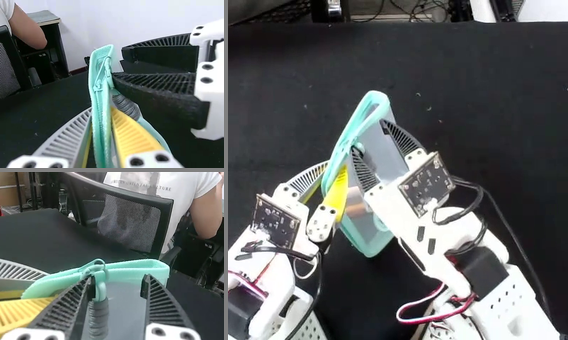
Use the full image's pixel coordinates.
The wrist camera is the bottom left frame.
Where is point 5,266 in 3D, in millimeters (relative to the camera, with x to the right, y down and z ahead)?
(-81, 8, 127)

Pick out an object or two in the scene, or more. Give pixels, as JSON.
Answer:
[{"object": "pouch", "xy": [129, 269]}, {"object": "black mesh-back chair", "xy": [133, 220]}]

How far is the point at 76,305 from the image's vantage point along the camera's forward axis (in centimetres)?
9.3

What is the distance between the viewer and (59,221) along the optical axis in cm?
62.5

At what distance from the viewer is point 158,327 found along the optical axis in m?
0.08

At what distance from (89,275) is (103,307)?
0.03 metres

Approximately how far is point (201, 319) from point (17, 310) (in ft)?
1.21

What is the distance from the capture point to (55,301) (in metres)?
0.09

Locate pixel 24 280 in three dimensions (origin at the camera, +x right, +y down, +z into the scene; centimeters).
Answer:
(-6.6, 1.9, 12.5)

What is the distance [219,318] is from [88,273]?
0.37 m

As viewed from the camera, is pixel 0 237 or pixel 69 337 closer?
pixel 69 337

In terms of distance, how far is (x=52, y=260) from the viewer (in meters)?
0.44

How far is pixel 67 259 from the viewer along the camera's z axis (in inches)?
17.86

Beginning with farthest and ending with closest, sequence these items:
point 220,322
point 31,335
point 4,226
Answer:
point 4,226 > point 220,322 > point 31,335

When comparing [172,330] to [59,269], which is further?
[59,269]

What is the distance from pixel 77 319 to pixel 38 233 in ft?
1.69

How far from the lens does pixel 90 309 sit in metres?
0.14

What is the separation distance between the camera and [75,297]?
100 millimetres
